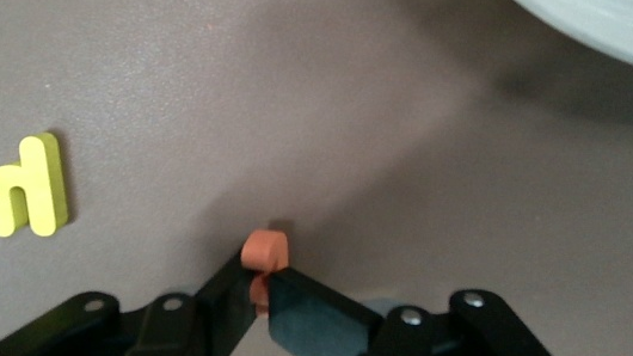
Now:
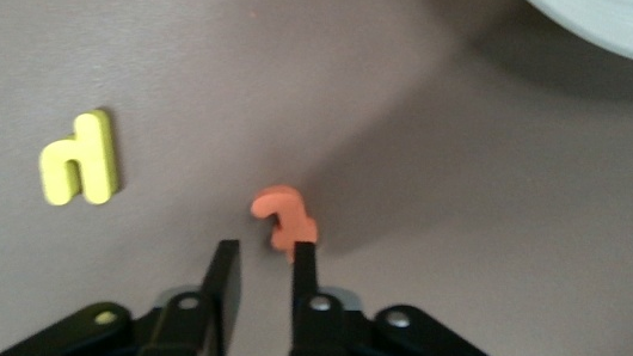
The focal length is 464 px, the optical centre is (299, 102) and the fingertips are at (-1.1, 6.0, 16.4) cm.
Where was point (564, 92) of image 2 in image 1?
[577, 117]
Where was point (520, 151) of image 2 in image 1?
[527, 186]
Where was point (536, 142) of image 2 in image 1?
[547, 176]
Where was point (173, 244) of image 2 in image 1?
[131, 282]
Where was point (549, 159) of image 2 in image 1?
[562, 195]
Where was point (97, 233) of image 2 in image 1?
[45, 268]
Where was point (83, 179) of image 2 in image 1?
[28, 209]
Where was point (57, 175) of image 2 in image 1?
[1, 203]
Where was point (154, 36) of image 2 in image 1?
[114, 54]
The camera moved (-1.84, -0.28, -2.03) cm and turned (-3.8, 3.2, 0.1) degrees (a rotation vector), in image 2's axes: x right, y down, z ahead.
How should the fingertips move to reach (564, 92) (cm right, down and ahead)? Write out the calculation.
In image 1: (577, 117)
Lens distortion: small
Without the rotation = (577, 117) rotated by (3.8, -3.2, -0.1) degrees = (543, 86)
Disparity in x = 543 − 564 = -21 px
Pixels from centre = 543 − 299 = 244 px
Depth = (focal length × move right − pixels from centre × move ahead) / disparity = (464 × (-1.84) − 244 × (-2.03)) / (-21) = (-853.76 − (-495.32)) / (-21) = -358.44 / (-21) = 17.1 cm
Right of the camera = (x − centre x) × depth / focal length = (564 − 299) × 17.1 / 464 = 9.8 cm
Down from the camera = (y − centre y) × depth / focal length = (92 − 102) × 17.1 / 464 = -0.4 cm
From the fingertips = (right, down, depth) − fingertips = (9.8, -0.4, 17.1) − (-1.1, 6.0, 16.4) = (10.9, -6.4, 0.7) cm
Between the fingers? no
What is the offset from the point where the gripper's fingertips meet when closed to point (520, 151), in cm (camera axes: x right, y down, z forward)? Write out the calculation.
In image 1: (527, 186)
Lens distortion: small
Without the rotation = (527, 186) rotated by (3.8, -3.2, -0.1) degrees = (494, 152)
Disparity in x = 494 − 520 = -26 px
Pixels from centre = 494 − 299 = 195 px
Depth = (focal length × move right − pixels from centre × move ahead) / disparity = (464 × (-1.84) − 195 × (-2.03)) / (-26) = (-853.76 − (-395.85)) / (-26) = -457.91 / (-26) = 17.6 cm
Right of the camera = (x − centre x) × depth / focal length = (520 − 299) × 17.6 / 464 = 8.4 cm
Down from the camera = (y − centre y) × depth / focal length = (151 − 102) × 17.6 / 464 = 1.9 cm
From the fingertips = (right, down, depth) − fingertips = (8.4, 1.9, 17.6) − (-1.1, 6.0, 16.4) = (9.5, -4.1, 1.2) cm
Between the fingers? no
